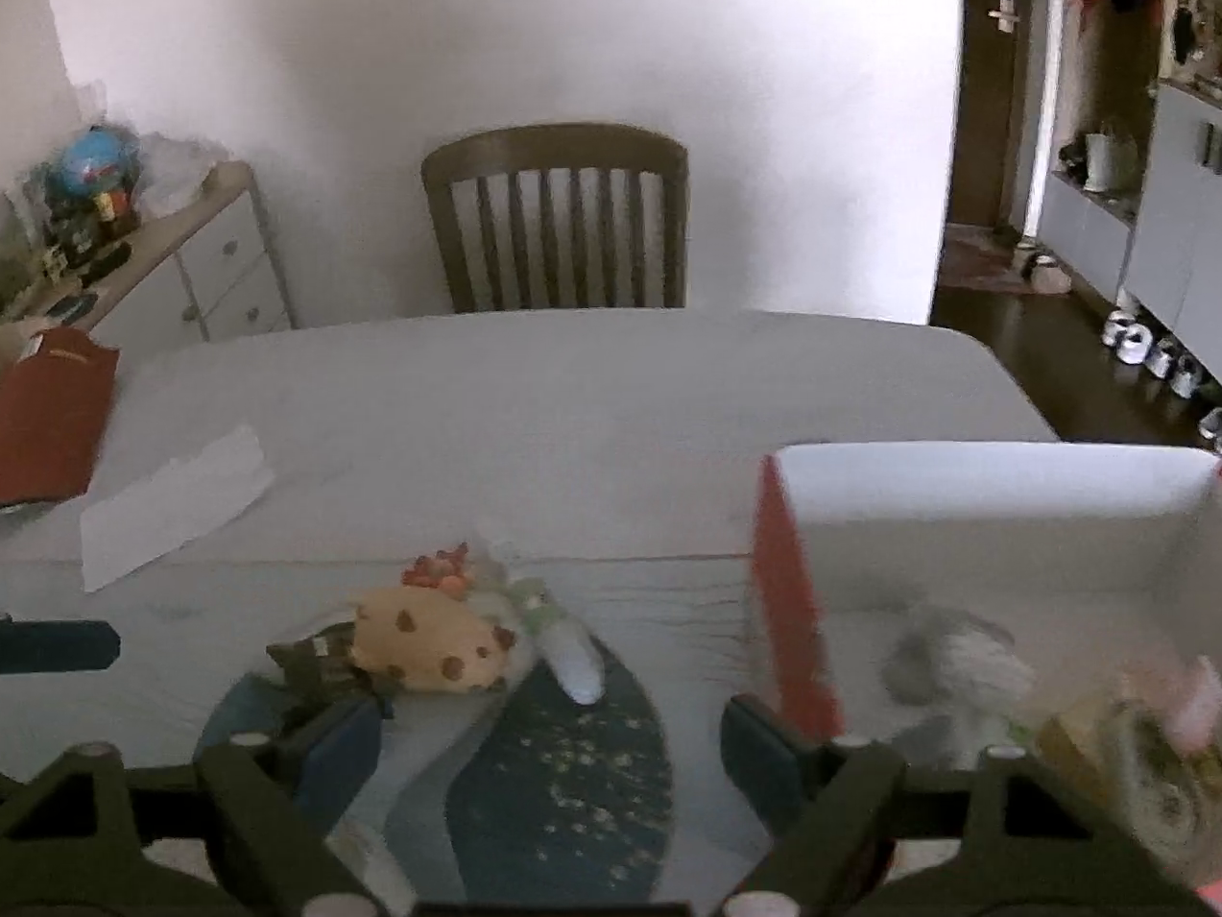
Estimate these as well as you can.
If the tan plush toy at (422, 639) were knocked straight sideways toward the farther of the photo's left and right edges, which edge would it head for, right or left?
(A) right
(B) left
Answer:
(A)
Should someone behind the camera, looking the same way, grab the tan plush toy with their left or right hand if they want to reach across their body?
(A) left
(B) right
Answer:
(B)
